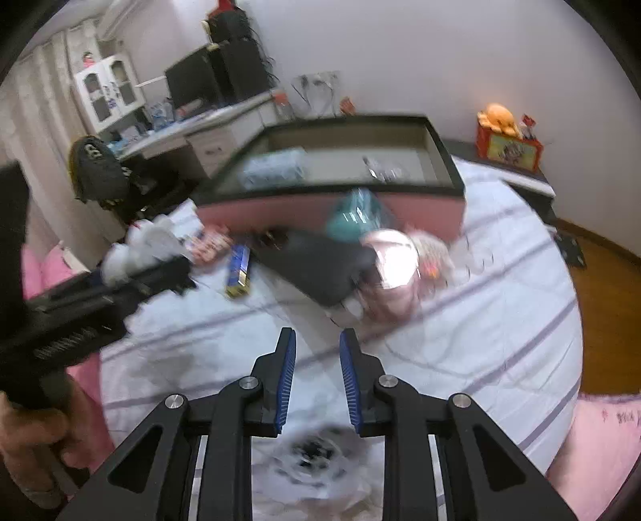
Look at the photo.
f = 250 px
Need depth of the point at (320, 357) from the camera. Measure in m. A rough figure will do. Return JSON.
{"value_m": 0.17}

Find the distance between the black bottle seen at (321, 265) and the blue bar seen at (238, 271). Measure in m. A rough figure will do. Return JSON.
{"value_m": 0.10}

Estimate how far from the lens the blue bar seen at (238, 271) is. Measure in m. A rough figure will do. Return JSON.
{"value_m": 0.22}

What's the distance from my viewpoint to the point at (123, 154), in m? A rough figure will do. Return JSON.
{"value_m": 1.36}

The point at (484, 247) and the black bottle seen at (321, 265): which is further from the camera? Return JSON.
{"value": "point at (484, 247)"}

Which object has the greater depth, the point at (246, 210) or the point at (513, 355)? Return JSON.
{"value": "point at (246, 210)"}

